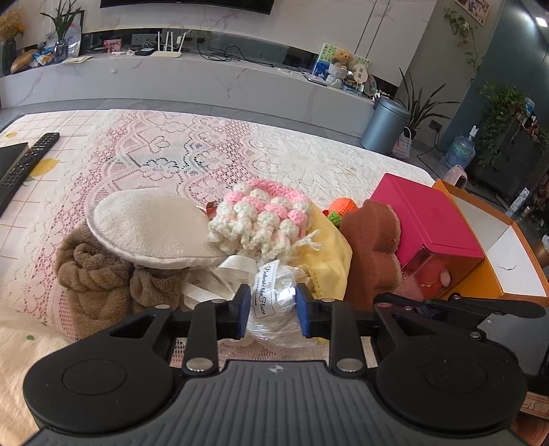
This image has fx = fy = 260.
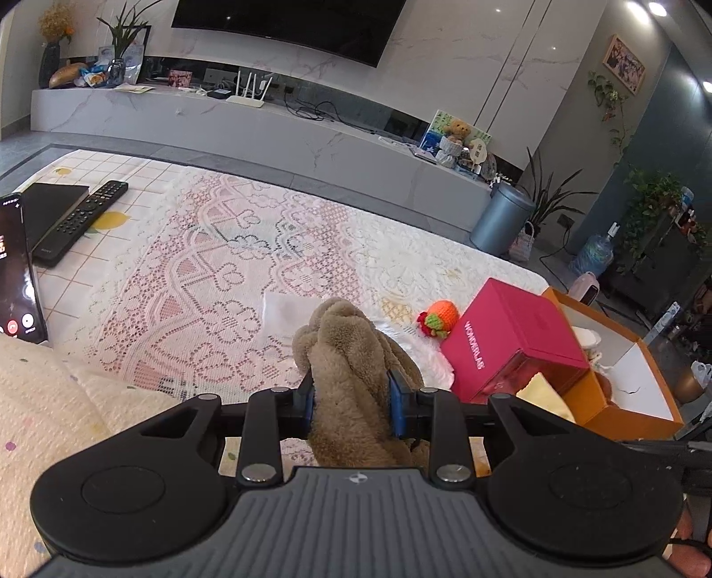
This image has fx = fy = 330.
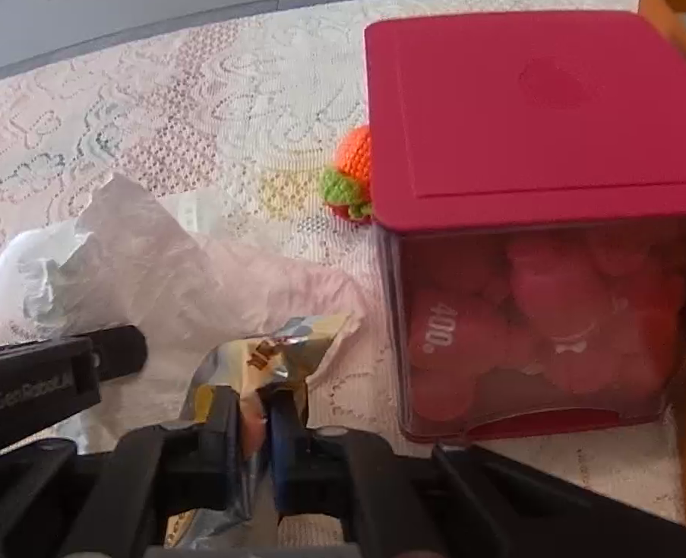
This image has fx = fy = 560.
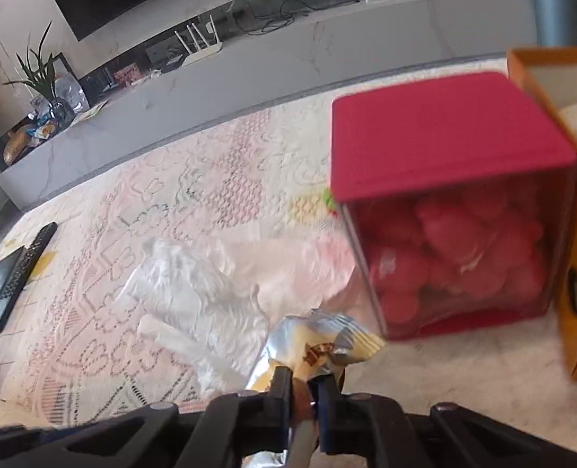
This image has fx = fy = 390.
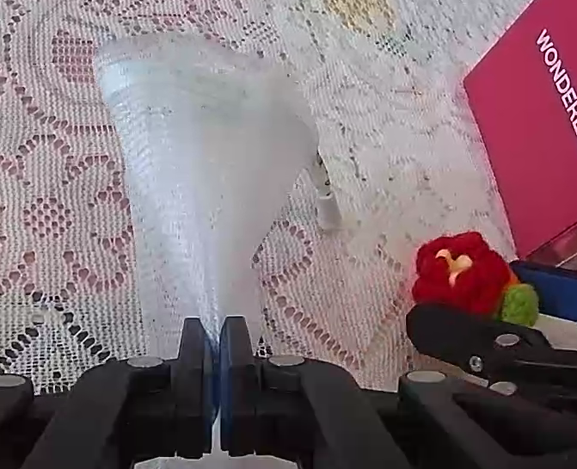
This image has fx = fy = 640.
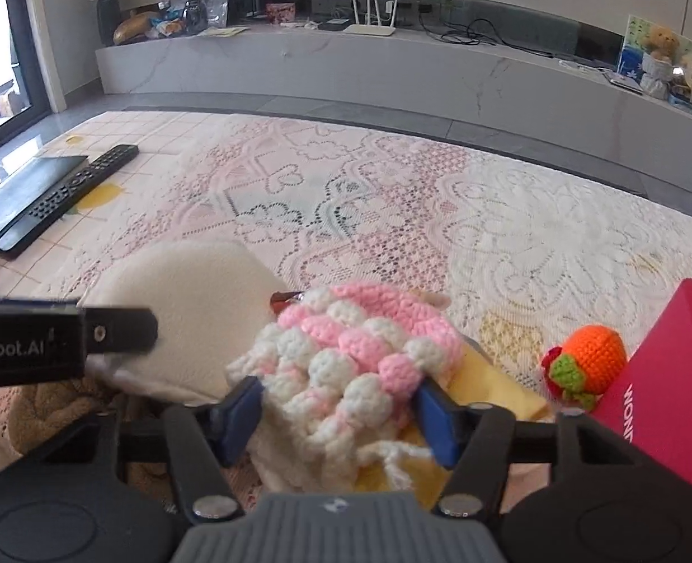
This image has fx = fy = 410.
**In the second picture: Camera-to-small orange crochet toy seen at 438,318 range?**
394 millimeters.

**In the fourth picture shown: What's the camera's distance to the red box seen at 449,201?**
174 millimeters.

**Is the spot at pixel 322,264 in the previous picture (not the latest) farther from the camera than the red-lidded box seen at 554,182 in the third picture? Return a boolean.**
True

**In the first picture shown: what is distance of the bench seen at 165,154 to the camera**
382 millimeters.

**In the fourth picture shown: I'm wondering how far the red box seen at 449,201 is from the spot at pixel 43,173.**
2418 millimeters.

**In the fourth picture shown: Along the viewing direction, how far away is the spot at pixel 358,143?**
203 millimeters.

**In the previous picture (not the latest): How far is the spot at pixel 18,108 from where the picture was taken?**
212 millimeters.

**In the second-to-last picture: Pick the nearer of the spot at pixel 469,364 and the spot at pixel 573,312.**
The spot at pixel 469,364.

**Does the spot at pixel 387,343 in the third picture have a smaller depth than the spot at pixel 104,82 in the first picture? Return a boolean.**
True

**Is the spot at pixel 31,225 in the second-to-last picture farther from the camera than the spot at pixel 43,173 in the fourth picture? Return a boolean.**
False

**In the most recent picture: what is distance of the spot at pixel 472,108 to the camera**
1429 millimeters.

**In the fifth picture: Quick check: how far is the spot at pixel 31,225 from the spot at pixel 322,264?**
104 millimeters.

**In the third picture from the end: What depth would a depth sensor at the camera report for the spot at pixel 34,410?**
307 millimeters.

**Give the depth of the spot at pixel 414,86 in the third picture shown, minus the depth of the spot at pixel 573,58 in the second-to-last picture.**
-78 millimeters.

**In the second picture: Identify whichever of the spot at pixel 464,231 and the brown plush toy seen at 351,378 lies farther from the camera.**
The spot at pixel 464,231.

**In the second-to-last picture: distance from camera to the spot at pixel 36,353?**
180 millimeters.

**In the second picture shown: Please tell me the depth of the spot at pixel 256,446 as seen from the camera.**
70 millimeters.

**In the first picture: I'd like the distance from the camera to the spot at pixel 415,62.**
1527 millimeters.

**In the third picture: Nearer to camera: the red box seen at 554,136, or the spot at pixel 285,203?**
The red box seen at 554,136.

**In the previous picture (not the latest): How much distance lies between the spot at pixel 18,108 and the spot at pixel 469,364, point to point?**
173 millimeters.

